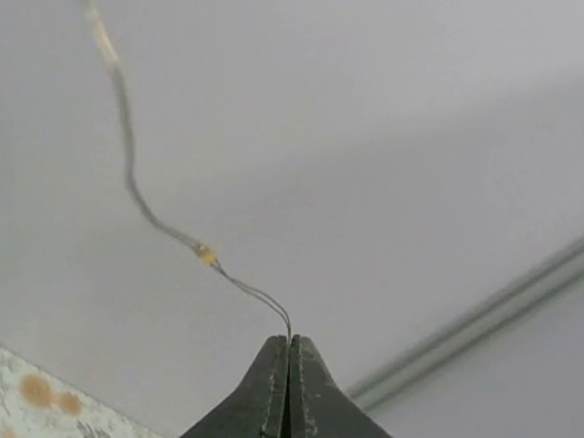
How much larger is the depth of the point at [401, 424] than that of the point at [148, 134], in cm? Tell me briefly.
By about 12.9cm.
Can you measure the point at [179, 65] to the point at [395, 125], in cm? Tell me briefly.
Straight line: 18.5cm.
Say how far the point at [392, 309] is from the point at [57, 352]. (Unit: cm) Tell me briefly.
Around 35.9cm.
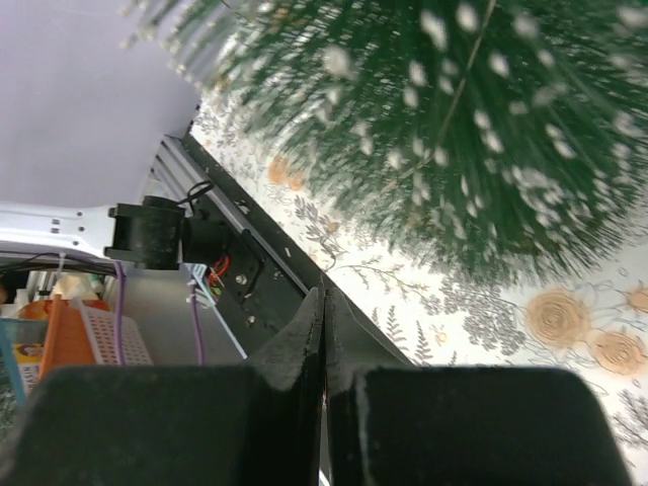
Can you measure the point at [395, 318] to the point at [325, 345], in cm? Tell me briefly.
Straight line: 29.6cm.
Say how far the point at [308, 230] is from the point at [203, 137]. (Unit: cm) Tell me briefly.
Around 30.9cm.
